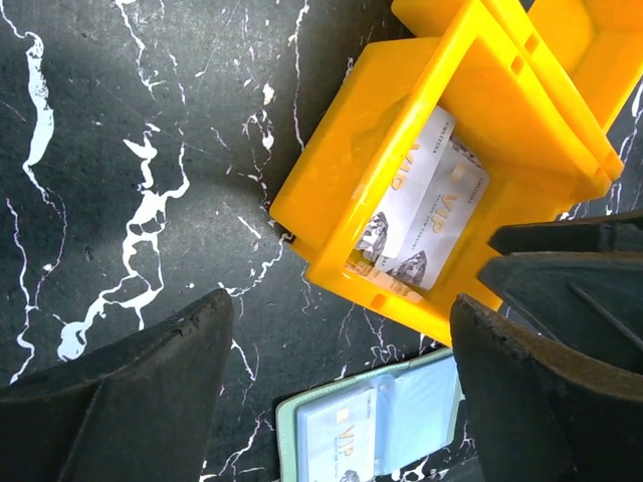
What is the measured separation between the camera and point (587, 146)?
0.208 m

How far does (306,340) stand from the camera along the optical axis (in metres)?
0.267

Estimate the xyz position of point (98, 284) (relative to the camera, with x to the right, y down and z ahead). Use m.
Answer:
(-0.101, 0.020, 0.203)

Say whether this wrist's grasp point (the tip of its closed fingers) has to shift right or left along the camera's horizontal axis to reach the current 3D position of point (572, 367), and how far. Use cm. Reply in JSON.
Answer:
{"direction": "right", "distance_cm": 4.0}

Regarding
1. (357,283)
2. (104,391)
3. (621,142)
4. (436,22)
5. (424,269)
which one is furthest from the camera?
(621,142)

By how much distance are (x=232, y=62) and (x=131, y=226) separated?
0.284ft

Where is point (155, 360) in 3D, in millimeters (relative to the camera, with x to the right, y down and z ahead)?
(-34, 25, 90)

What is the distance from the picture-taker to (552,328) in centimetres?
17.8

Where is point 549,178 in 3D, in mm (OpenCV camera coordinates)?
(130, -36, 240)

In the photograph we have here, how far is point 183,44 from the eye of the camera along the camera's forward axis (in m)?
0.186

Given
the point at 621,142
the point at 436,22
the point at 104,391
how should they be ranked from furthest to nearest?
the point at 621,142
the point at 436,22
the point at 104,391

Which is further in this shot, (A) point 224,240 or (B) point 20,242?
(A) point 224,240

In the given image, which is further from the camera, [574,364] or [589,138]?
[589,138]

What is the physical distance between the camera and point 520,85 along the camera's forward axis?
6.91 inches

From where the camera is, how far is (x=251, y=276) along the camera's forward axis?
0.236 metres

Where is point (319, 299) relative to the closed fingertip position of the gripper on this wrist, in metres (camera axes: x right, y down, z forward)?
(-0.007, 0.016, 0.112)

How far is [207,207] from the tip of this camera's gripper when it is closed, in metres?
0.095

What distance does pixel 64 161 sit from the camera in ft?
0.595

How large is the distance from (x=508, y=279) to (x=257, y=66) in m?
0.147

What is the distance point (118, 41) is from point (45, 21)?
24 millimetres

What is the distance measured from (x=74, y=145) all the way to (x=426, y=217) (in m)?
0.178

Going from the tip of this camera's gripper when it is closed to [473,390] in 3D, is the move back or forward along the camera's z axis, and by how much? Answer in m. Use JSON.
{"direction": "back", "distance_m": 0.034}

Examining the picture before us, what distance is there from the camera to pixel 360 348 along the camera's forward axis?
0.290m

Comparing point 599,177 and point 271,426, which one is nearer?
point 599,177

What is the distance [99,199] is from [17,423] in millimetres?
155

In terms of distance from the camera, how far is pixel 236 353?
24.8cm

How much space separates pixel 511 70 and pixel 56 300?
0.218 m
